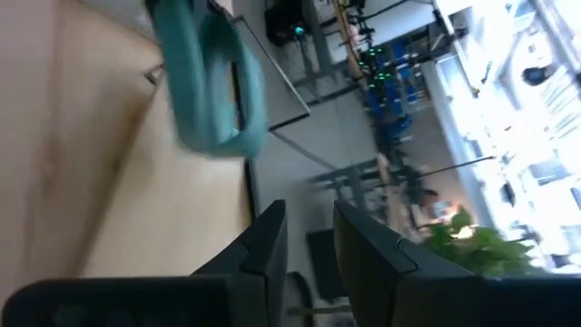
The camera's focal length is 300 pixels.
In the tool frame, what is the left/right and up/down move toward the teal slide? Measure in m. Tell me briefly. Shift 0.064 m to the left and 0.063 m up.
Quick check: fingertips to the teal slide, along the approach axis, how far? Measure in m. Tell me briefly. Roughly 0.092 m ahead of the tips.
